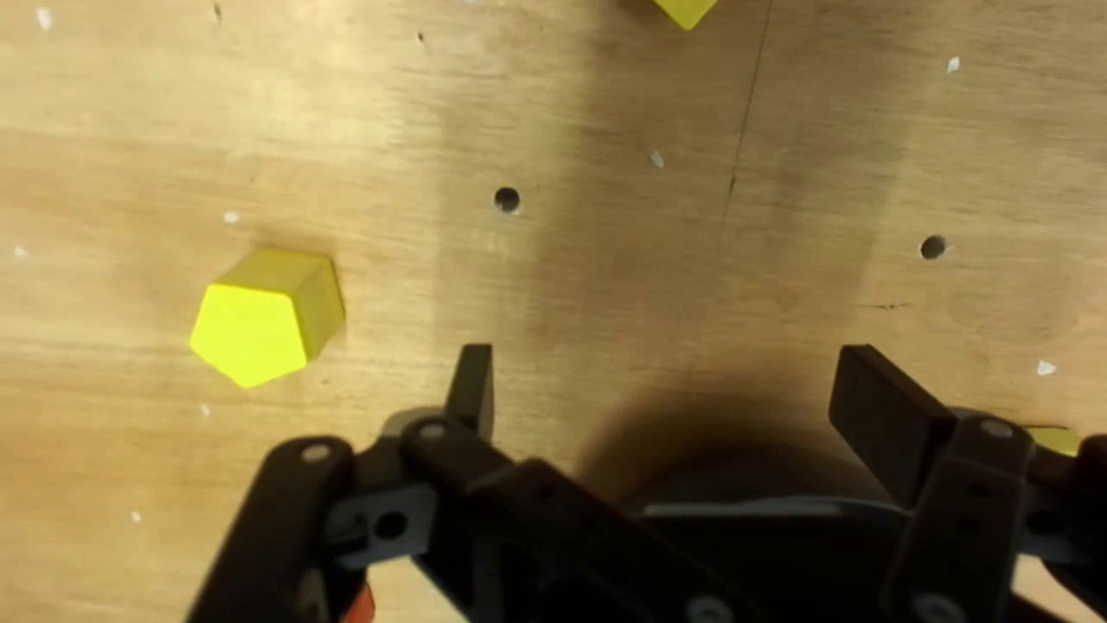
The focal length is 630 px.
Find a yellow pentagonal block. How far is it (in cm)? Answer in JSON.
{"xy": [268, 321], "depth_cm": 20.7}
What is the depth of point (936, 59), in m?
0.211
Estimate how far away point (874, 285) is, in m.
0.242
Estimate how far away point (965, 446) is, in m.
0.109
